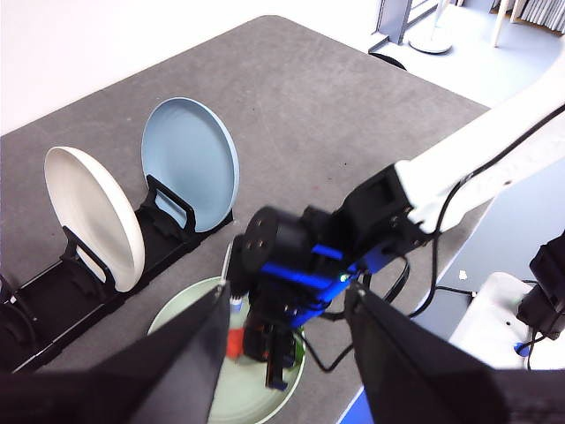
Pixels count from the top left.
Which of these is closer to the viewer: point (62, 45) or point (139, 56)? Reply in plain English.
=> From the camera's viewpoint, the closer of point (62, 45) and point (139, 56) is point (62, 45).
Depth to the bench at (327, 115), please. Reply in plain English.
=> The distance between the camera and the bench at (327, 115) comes out to 86.1 cm.
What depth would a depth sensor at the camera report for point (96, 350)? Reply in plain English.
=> Looking through the camera, point (96, 350) is about 51.6 cm away.
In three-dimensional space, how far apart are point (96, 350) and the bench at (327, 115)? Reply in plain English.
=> Measured in 3D, the distance from point (96, 350) to the bench at (327, 115) is 61.2 cm.
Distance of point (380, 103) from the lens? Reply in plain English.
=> Point (380, 103) has a depth from the camera of 89.7 cm.
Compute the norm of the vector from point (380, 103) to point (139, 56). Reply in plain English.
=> The distance from point (380, 103) to point (139, 56) is 55.7 cm.
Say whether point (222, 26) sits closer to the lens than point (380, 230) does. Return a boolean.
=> false
